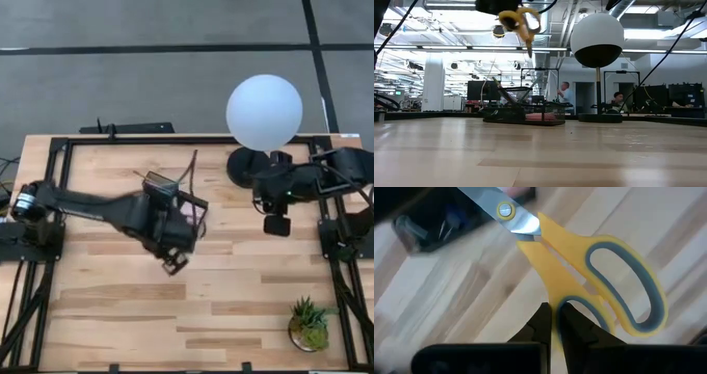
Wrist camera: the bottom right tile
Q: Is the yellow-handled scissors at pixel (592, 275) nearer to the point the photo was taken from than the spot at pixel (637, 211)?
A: yes
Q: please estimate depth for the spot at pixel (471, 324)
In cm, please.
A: It's 30.4 cm away.
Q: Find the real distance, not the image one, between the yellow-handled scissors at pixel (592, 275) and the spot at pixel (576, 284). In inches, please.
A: Roughly 0.4 in.
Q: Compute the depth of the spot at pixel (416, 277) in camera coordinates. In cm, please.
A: 28.6 cm.
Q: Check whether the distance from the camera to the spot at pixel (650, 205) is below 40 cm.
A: yes
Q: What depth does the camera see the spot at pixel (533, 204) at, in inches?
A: Roughly 10.2 in from the viewpoint.
